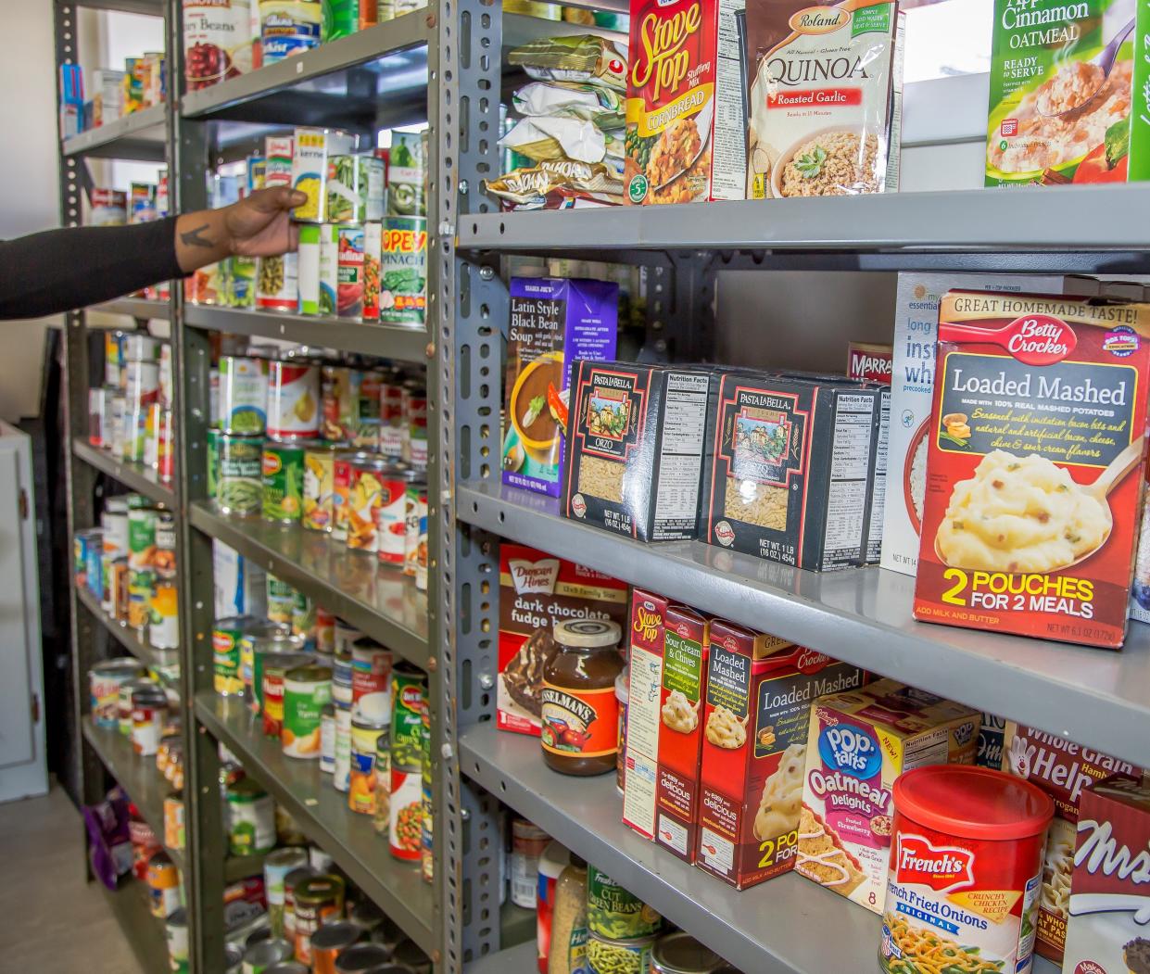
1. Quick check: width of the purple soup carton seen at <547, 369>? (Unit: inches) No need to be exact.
3 in
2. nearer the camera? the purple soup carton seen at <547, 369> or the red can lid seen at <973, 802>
The red can lid
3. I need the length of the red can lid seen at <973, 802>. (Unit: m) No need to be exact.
0.10 m
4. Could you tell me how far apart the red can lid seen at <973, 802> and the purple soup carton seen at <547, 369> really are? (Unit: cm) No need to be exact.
51 cm
